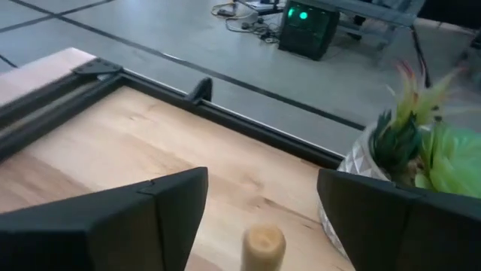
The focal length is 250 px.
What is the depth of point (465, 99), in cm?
234.5
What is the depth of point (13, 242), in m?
0.035
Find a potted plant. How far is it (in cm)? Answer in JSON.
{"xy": [421, 173], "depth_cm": 20.1}
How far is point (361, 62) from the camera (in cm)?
268.5
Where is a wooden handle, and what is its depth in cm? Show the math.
Pixel: (263, 247)
Edges: (242, 247), (285, 247)
Apparent span = 285 - 242 = 43 px
Real span ≈ 1.9 cm
Distance from the camera = focal length * real span / apparent span = 250 * 1.9 / 43 = 11.0 cm
